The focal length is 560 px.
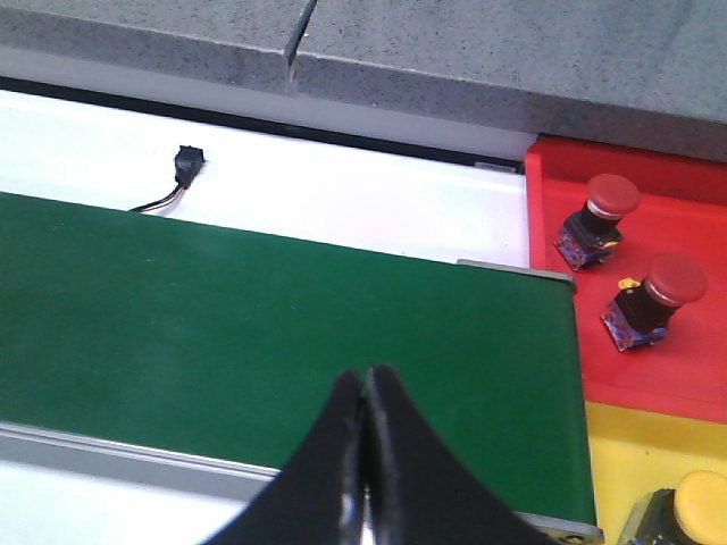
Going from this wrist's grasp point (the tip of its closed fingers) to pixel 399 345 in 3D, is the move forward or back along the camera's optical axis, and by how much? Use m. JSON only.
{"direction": "forward", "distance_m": 0.212}

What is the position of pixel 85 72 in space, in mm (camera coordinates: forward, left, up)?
(519, 252, 172)

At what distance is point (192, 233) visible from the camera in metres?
0.366

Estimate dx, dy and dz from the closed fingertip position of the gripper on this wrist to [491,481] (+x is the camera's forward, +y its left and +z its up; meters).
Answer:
(0.169, -0.063, -0.081)

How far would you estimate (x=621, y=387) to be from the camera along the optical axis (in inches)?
15.51

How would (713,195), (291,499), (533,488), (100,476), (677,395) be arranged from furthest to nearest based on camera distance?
(713,195)
(677,395)
(100,476)
(533,488)
(291,499)

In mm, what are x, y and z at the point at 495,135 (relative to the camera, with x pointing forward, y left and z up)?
(499, -121, 110)

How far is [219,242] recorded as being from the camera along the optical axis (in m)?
0.364

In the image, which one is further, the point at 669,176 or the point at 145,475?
the point at 669,176

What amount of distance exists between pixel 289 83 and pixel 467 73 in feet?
0.490

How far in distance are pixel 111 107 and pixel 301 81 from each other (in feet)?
0.665

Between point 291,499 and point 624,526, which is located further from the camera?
point 624,526

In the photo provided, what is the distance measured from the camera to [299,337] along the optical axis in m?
0.327

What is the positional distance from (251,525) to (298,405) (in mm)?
244

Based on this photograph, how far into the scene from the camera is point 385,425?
0.287 ft

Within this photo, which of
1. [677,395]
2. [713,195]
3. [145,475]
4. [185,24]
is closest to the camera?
[145,475]

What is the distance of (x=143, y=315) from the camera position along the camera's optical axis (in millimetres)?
328

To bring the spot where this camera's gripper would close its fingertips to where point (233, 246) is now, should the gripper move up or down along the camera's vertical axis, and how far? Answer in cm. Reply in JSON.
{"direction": "up", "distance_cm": 4.0}

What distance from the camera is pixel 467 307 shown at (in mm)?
348

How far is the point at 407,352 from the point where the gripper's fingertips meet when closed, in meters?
0.212

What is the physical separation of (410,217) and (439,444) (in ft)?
1.332

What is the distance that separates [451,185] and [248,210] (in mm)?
183

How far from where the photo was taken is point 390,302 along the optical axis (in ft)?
1.134

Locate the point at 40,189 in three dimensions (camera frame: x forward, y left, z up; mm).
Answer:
(473, 268, 59)

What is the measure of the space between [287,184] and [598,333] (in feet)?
0.921

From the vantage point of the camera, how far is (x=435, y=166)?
52.3 centimetres
